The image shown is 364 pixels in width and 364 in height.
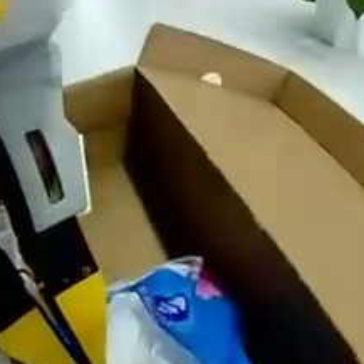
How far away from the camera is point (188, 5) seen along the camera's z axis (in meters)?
0.76

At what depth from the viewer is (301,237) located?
0.14 m

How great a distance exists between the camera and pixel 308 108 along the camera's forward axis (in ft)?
1.01

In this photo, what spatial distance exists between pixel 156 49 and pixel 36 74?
0.18 metres

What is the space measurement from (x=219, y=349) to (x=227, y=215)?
0.206ft

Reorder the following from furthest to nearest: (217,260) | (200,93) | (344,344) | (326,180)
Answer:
1. (200,93)
2. (326,180)
3. (217,260)
4. (344,344)

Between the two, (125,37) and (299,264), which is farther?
(125,37)

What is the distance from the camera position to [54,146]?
0.388 ft

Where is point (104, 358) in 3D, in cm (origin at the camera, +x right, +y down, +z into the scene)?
(-3.3, 7.0, 12.9)

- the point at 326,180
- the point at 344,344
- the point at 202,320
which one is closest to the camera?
the point at 344,344

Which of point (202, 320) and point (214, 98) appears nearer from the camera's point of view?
point (202, 320)

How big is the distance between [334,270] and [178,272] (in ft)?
0.25

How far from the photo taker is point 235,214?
0.16m

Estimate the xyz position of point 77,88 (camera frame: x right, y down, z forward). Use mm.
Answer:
(-81, -75, 262)

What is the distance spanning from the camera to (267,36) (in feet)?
1.86

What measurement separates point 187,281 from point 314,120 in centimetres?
20.6

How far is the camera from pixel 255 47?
1.711 ft

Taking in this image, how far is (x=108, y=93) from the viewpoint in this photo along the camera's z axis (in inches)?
10.80

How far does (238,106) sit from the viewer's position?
28.6 centimetres

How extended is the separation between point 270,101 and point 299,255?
248 millimetres

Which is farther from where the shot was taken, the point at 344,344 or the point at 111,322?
the point at 111,322

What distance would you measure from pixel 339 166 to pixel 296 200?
0.12 m

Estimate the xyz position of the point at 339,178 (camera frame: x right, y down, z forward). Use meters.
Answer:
(0.116, -0.005, 0.244)
